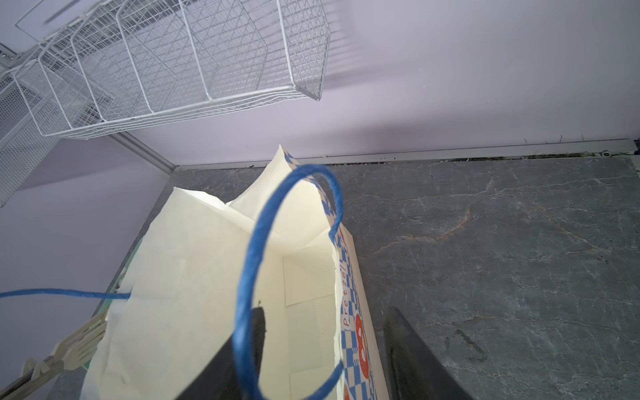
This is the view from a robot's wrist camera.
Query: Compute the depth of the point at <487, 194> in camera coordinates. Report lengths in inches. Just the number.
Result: 15.3
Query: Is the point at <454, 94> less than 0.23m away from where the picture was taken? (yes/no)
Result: No
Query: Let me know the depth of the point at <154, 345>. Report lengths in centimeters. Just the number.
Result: 21.3
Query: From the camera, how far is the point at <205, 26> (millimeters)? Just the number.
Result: 363
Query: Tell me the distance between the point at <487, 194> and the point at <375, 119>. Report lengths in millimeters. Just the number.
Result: 237
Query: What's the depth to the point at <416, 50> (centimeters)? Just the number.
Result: 33.0
